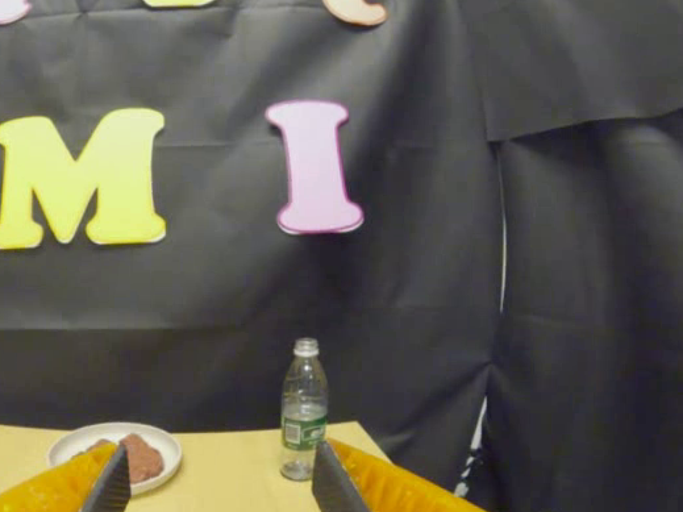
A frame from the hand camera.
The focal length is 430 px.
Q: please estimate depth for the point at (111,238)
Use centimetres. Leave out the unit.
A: 69.5
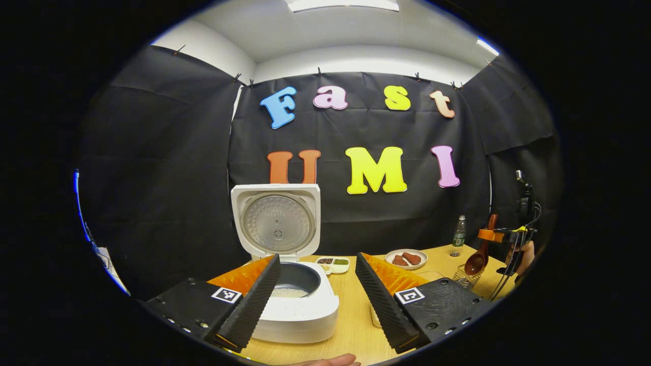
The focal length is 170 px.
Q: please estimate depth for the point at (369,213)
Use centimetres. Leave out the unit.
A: 81.4
